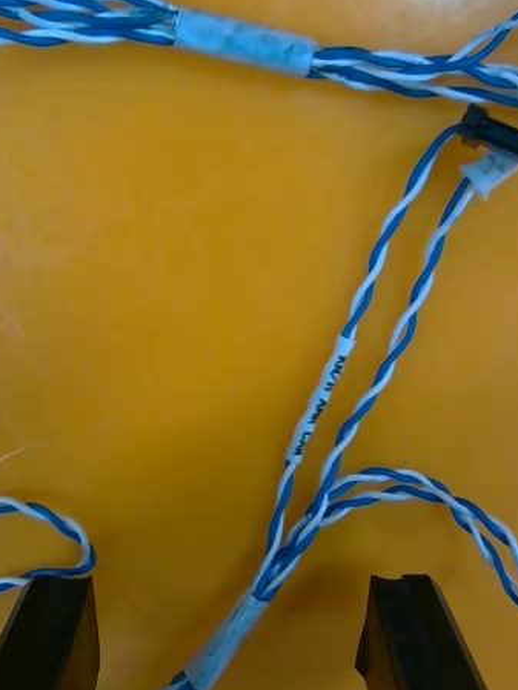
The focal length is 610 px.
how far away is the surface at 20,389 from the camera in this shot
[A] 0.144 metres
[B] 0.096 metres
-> B
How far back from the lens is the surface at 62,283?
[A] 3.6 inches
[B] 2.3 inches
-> A
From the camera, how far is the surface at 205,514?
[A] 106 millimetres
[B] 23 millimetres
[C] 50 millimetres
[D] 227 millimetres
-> A
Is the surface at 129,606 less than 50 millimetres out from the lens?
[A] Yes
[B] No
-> B
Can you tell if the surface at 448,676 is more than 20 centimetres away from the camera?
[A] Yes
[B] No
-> B
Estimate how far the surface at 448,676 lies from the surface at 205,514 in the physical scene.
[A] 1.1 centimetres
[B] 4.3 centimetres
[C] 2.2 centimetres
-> B
